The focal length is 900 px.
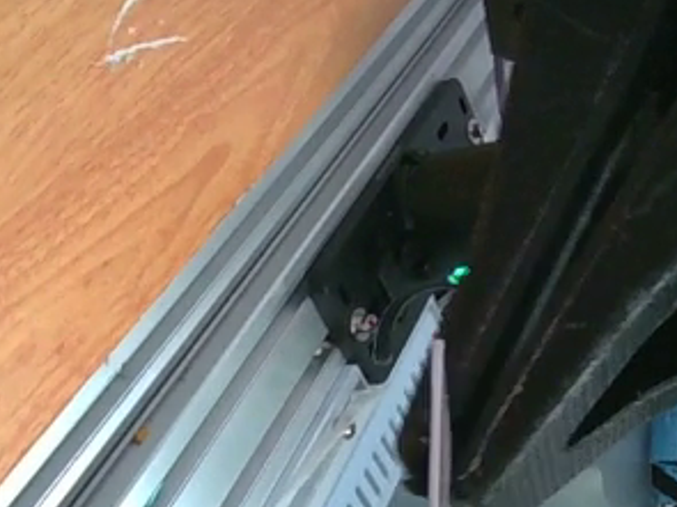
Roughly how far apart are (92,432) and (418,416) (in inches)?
8.57

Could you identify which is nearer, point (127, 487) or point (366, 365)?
point (127, 487)

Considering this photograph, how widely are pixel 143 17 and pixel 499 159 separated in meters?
0.257

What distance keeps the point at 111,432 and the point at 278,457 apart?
8.5cm

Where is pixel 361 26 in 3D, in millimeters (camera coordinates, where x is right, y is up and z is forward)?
(13, 115, 474)

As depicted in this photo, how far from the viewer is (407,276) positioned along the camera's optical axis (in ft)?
1.474

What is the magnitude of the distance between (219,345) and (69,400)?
72mm

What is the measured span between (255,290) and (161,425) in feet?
0.250

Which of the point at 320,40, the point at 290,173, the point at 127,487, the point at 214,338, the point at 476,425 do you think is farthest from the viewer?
the point at 320,40

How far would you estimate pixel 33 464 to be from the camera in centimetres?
28.5

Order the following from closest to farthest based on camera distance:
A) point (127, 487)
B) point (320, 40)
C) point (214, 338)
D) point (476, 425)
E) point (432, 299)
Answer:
point (476, 425) → point (127, 487) → point (214, 338) → point (320, 40) → point (432, 299)

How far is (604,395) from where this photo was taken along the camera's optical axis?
0.122m

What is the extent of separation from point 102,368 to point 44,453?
35 mm

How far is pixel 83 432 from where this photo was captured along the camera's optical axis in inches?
11.94

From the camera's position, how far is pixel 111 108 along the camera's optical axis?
32.7 cm

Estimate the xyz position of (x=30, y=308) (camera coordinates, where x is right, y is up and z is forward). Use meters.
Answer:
(-0.095, -0.018, 0.289)

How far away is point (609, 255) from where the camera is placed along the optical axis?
4.16 inches

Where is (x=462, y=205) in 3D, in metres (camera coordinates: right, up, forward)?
(0.061, 0.023, 0.436)

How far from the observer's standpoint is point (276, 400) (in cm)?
37.8

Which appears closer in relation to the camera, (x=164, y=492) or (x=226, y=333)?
(x=164, y=492)

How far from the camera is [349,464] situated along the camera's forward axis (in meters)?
0.412

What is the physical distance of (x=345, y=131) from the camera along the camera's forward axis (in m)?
0.450
